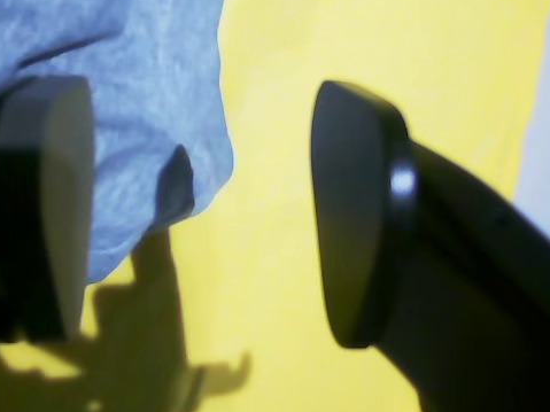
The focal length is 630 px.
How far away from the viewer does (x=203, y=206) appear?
0.23m

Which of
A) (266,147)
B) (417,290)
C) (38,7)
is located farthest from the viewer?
(266,147)

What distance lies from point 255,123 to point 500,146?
0.533 ft

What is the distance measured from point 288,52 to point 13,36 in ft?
0.37

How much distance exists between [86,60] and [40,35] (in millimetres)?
17

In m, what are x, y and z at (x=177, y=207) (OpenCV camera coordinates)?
(-0.035, 0.000, 0.221)

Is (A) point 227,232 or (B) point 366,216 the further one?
(A) point 227,232

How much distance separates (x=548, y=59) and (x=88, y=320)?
29.5 cm

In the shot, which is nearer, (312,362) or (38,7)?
(38,7)

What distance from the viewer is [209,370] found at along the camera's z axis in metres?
0.25

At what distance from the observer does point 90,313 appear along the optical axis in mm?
216

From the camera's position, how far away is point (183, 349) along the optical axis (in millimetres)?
243

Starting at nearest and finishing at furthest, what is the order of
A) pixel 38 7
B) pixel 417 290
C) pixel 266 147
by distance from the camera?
pixel 417 290, pixel 38 7, pixel 266 147

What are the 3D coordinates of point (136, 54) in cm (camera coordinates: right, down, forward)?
(-4.7, -5.1, 20.5)

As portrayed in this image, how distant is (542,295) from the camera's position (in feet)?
0.23

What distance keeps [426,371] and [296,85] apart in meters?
0.18

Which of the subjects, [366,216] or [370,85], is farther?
[370,85]

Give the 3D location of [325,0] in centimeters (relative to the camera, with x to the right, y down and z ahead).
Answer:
(2.1, -8.7, 26.4)

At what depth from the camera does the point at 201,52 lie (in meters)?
0.22

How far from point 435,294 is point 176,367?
6.80 inches

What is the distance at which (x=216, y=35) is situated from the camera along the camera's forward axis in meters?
0.23

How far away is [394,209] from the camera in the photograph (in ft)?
0.29

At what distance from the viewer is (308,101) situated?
0.27 meters
